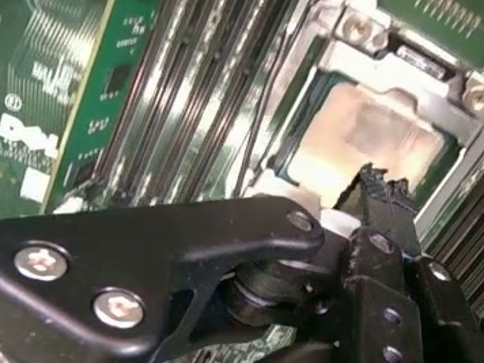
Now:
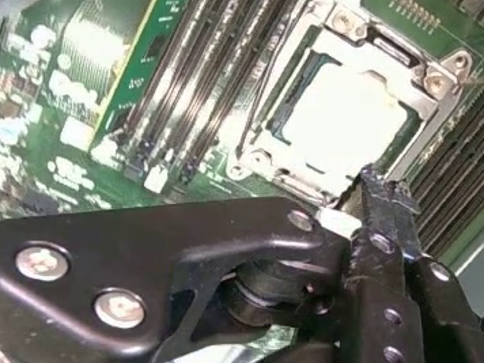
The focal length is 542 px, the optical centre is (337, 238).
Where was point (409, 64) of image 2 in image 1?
[443, 77]
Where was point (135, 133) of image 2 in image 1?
[108, 182]
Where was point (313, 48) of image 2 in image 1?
[320, 65]
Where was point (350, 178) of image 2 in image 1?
hidden
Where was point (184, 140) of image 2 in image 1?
[168, 187]
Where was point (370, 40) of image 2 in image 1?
[392, 49]
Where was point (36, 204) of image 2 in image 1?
hidden
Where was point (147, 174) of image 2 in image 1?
hidden
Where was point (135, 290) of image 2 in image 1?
on the gripper
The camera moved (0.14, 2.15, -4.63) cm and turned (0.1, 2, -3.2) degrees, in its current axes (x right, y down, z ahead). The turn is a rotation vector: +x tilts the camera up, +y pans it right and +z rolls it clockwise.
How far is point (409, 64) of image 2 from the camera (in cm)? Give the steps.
Same point in image 1: (443, 77)
Lens distortion: small
Corrected for the turn = (443, 77) rotated by (-0.1, -2, 3.2) degrees = (432, 85)
Disparity in x = 432 − 409 = 23 px
Pixels from centre = 432 − 337 = 95 px
Depth = (focal length × move right − pixels from centre × move ahead) / disparity = (542 × 0.14 − 95 × (-4.63)) / 23 = (75.88 − (-439.85)) / 23 = 515.73 / 23 = 22.4 cm
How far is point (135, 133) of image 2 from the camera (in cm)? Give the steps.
Same point in image 1: (108, 182)
Lens distortion: small
Corrected for the turn = (108, 182) rotated by (-0.1, -2, 3.2) degrees = (89, 169)
Disparity in x = 89 − 135 = -46 px
Pixels from centre = 89 − 337 = -248 px
Depth = (focal length × move right − pixels from centre × move ahead) / disparity = (542 × 0.14 − (-248) × (-4.63)) / (-46) = (75.88 − 1148.24) / (-46) = -1072.36 / (-46) = 23.3 cm
